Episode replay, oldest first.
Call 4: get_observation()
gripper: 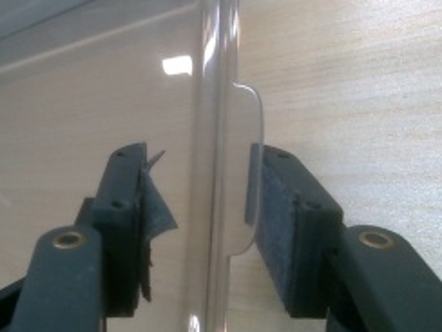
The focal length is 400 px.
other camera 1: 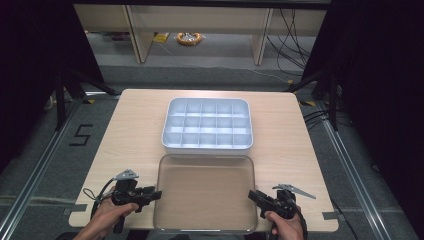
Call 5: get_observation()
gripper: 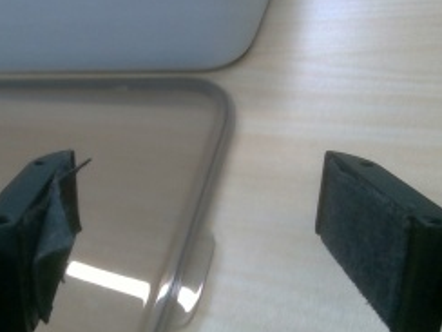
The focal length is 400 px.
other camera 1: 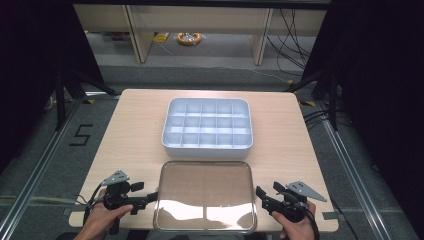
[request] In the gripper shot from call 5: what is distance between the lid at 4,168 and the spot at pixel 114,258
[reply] About 10.7 cm.
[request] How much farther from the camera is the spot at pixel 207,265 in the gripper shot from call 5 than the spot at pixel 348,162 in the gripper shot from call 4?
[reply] 4.6 cm.
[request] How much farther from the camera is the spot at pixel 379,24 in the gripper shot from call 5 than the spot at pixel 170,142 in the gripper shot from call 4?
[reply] 10.3 cm.
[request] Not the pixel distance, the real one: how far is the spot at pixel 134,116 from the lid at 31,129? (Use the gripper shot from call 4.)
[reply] About 7.3 cm.
